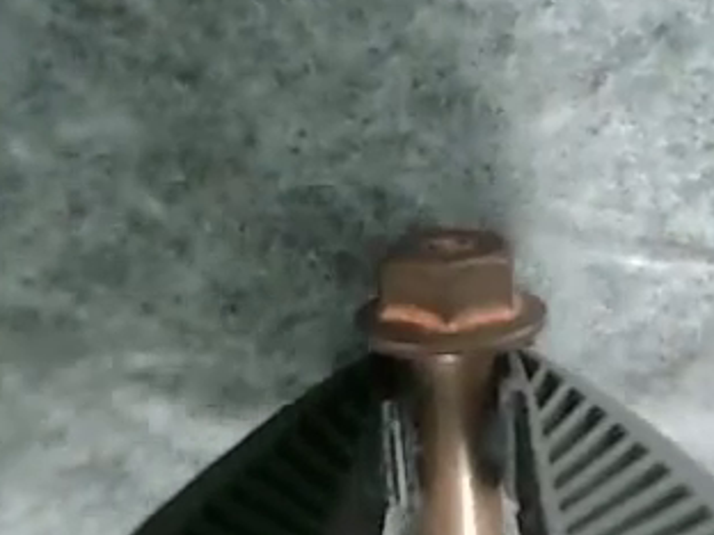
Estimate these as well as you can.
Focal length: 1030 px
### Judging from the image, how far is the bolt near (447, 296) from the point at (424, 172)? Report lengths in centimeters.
1.6 centimetres

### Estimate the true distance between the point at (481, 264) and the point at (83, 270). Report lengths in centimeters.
4.3 centimetres

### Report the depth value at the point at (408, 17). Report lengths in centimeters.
11.6 centimetres

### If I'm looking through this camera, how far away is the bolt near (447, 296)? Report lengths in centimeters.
11.3 centimetres

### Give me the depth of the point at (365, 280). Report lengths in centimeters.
12.1 centimetres

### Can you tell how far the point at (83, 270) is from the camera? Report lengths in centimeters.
11.6 centimetres

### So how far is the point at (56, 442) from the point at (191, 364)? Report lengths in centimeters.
1.6 centimetres

